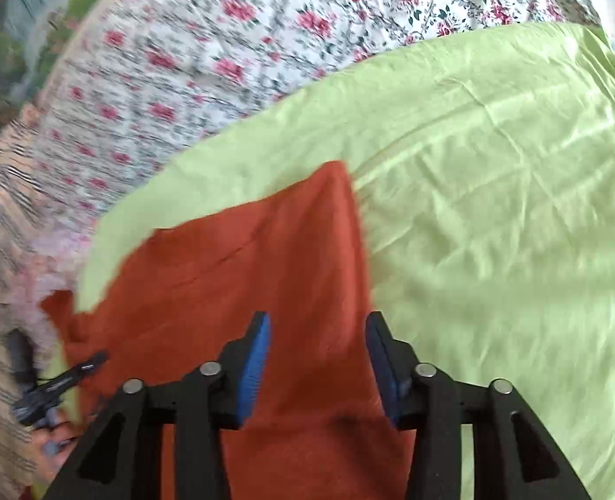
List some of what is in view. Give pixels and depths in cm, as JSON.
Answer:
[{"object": "green sheet", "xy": [516, 222], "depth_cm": 13.6}]

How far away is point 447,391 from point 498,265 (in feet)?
0.347

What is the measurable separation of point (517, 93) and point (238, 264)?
1.135 feet

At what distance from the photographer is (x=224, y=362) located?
3.26 inches

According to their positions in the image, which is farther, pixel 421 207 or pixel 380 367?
pixel 421 207

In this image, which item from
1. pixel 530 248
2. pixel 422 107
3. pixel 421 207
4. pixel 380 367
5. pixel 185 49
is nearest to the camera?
pixel 380 367

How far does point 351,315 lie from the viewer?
0.157m

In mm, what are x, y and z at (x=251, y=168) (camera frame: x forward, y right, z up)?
(336, -74, 106)

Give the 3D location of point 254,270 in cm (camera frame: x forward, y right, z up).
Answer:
(24.0, -4.8, -1.8)

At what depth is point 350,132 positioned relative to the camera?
0.881 feet

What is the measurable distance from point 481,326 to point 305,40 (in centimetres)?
40.2

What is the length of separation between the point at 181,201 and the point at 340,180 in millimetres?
283

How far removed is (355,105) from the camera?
0.287 metres

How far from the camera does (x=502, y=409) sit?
5.2 centimetres

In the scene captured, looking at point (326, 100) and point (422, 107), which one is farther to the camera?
point (326, 100)

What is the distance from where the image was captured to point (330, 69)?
328 mm

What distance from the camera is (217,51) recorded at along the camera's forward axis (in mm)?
307

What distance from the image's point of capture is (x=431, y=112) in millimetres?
224
